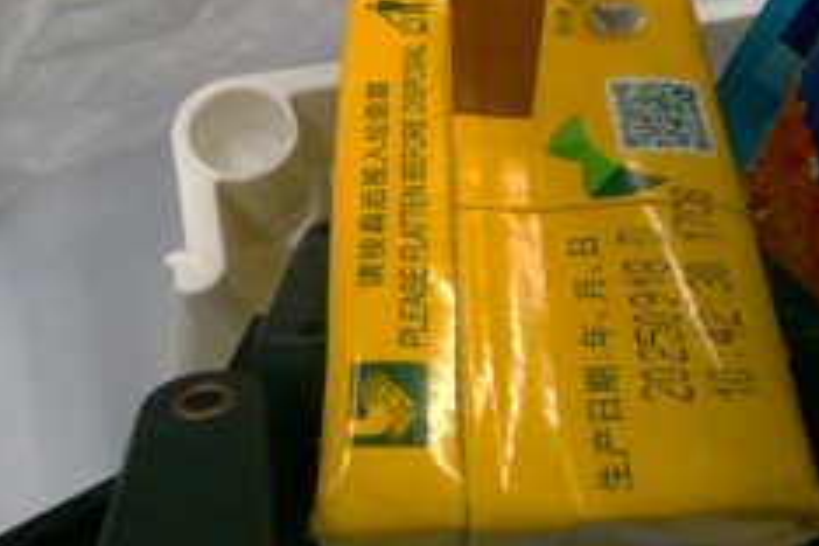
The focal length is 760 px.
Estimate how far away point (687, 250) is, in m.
0.074
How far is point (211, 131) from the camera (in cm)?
12.2
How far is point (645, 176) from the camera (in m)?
0.078
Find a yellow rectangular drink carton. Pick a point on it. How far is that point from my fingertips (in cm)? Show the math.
Where the fingertips would meet: pixel (510, 258), depth ≈ 11.2 cm
Yellow rectangular drink carton: pixel (551, 267), depth ≈ 7.4 cm
Forward = object depth − fingertip depth = 7.4 − 11.2 = -3.8 cm
Right of the fingertips ≈ 0.1 cm
Down from the fingertips ≈ -0.1 cm
Straight-line distance = √(forward² + right² + down²) = √((-3.8)² + 0.1² + (-0.1)²) = 3.8 cm
